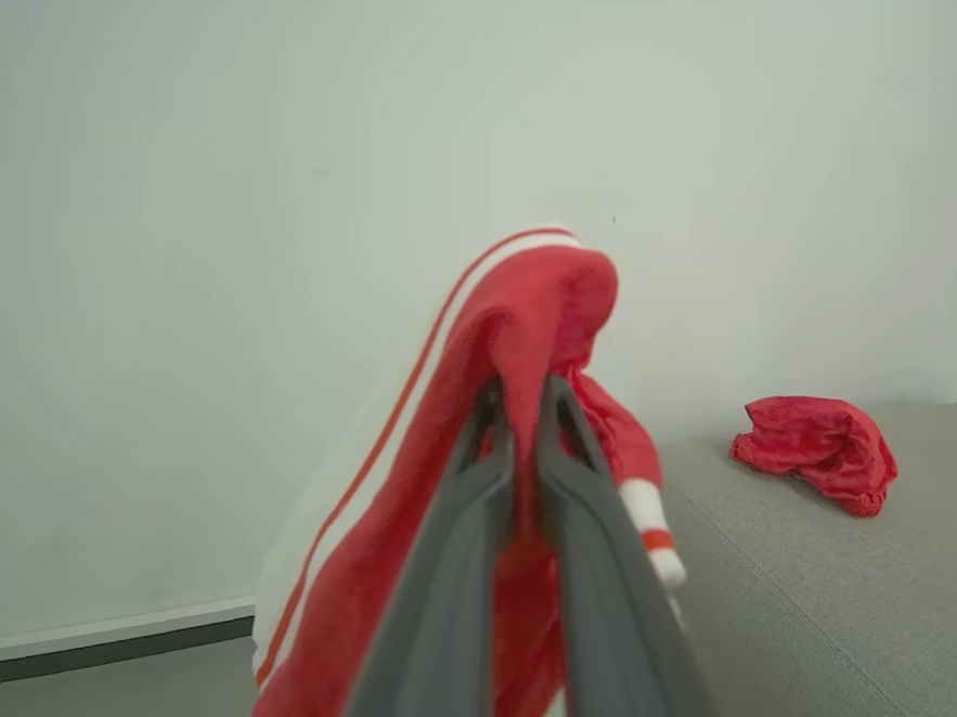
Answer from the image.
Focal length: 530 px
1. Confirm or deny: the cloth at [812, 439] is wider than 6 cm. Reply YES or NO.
YES.
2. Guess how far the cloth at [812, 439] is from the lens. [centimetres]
60.2 cm.
